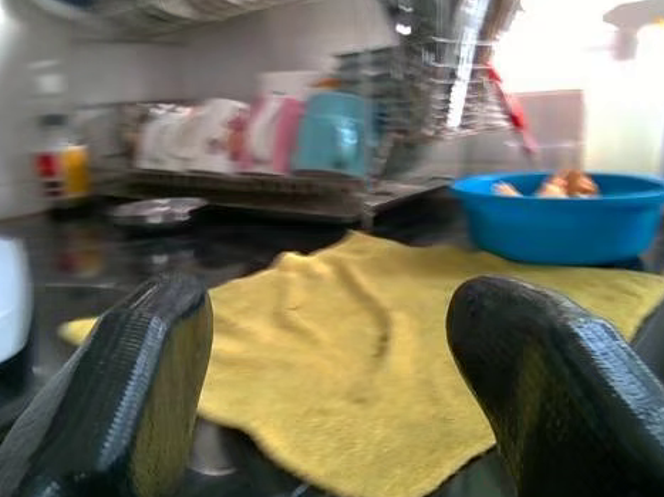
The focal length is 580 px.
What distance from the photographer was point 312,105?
577 millimetres

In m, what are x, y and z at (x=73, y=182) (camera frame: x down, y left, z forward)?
(-0.095, 0.369, 0.789)

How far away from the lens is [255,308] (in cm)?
37.7

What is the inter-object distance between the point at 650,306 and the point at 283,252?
285 millimetres

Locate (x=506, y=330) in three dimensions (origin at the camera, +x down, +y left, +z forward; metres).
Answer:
(0.012, -0.025, 0.085)

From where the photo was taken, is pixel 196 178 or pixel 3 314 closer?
pixel 3 314

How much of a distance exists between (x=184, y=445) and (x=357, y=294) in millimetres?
320

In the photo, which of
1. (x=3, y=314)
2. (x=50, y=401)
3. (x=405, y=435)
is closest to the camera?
(x=50, y=401)

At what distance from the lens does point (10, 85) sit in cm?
75.9

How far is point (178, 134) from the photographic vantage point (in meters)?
0.700

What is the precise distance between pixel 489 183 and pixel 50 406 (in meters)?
0.502

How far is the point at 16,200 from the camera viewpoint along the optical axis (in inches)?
30.75

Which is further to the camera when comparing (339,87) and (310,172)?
(339,87)

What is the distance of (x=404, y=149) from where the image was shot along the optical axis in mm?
577

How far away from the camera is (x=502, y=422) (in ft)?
0.289

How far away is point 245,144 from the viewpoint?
24.67 inches

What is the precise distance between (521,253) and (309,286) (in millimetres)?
161

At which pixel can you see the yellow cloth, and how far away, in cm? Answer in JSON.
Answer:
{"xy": [339, 347], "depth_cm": 32.1}
